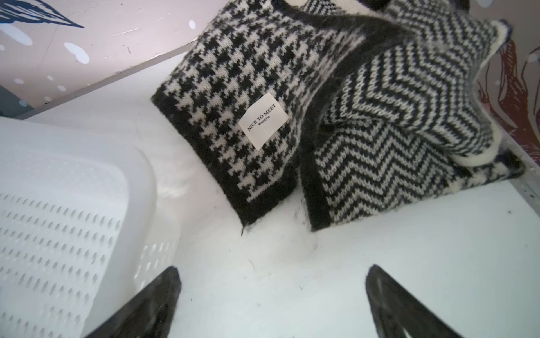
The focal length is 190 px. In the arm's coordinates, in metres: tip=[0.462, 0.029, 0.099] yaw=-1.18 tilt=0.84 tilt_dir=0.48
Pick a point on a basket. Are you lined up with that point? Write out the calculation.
Basket: pixel (58, 204)
Where the gripper would land if lowered straight down: (277, 263)
Gap right in the image ≈ -0.240 m
Gap up in the image ≈ 0.050 m
Image right, in the arm's axes = (cos(yaw), sin(yaw)) = (cos(-1.18), sin(-1.18)) = (0.381, -0.925)
Image up, in the arm's axes = (-sin(yaw), cos(yaw)) = (0.925, 0.381)
Move = gap right × image right + gap up × image up = -0.240 × (0.381, -0.925) + 0.050 × (0.925, 0.381) = (-0.045, 0.241) m
Target = tip + move = (0.462, 0.029) + (-0.045, 0.241) = (0.417, 0.270) m
Length of the move = √((-0.045)² + 0.241²) = 0.245 m
Lined up (within 0.02 m)? 0.245 ≥ 0.02, so no
